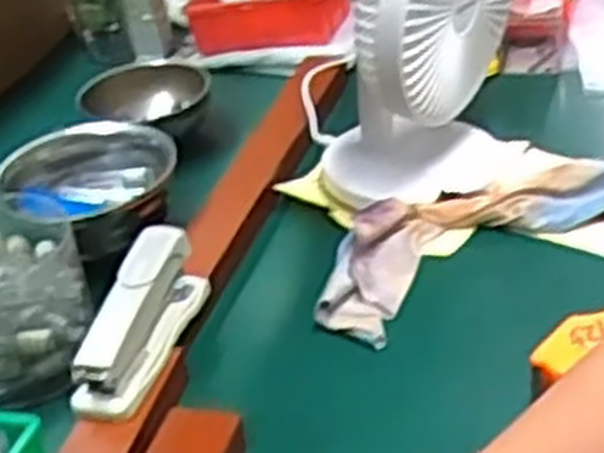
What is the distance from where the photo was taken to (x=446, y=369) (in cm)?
64.1

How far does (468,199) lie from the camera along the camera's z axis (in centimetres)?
73.3

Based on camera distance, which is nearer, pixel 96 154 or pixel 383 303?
pixel 383 303

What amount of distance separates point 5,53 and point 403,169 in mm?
583

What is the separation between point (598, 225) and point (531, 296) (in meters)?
0.08

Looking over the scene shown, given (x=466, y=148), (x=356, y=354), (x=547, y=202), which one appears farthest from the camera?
(x=466, y=148)

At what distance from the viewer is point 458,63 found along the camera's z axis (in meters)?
0.72

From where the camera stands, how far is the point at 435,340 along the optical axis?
65.8 cm

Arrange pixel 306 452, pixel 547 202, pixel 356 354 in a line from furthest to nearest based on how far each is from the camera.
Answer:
pixel 547 202 > pixel 356 354 > pixel 306 452

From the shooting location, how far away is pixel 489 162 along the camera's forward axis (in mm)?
793

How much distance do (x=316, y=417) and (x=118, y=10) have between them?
0.56 m

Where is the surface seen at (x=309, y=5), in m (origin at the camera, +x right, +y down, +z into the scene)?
(0.007, -0.204, 0.973)

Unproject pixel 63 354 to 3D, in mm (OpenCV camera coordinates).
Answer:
(-145, 79, 654)

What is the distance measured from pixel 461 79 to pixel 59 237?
29.4 centimetres

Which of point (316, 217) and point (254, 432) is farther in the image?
point (316, 217)

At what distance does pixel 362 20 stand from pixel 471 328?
211 millimetres

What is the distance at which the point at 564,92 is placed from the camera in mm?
898

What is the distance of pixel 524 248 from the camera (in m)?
0.72

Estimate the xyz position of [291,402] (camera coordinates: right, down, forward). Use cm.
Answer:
(-0.5, 10.1, 60.8)

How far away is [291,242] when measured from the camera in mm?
750

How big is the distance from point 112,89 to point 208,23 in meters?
0.12

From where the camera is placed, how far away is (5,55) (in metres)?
1.19

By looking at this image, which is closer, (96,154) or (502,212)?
(502,212)
